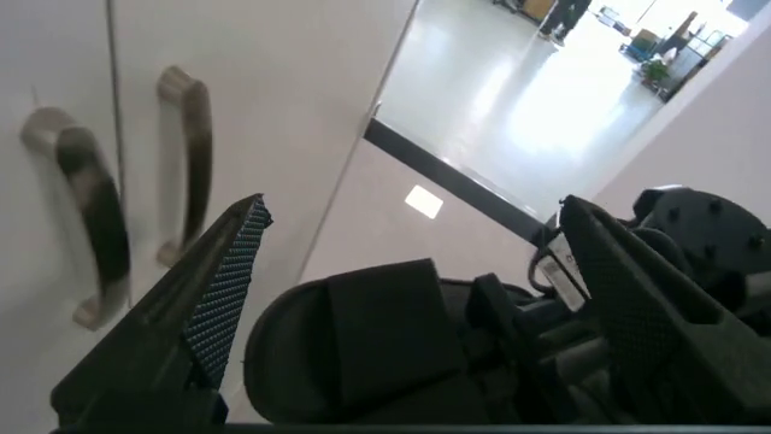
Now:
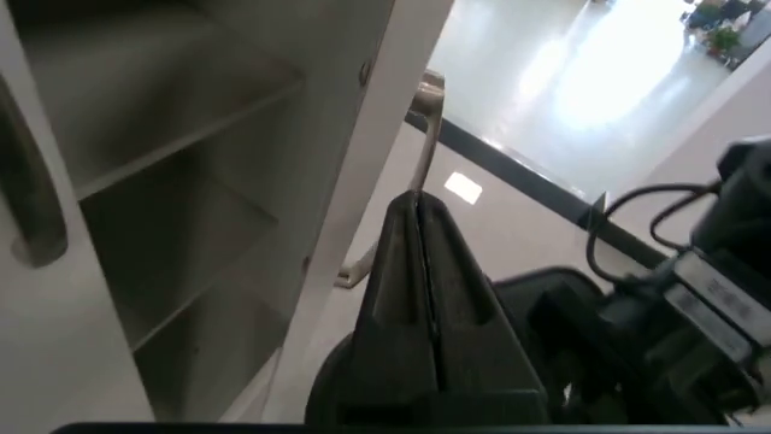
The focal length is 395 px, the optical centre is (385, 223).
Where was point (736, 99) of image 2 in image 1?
[664, 131]
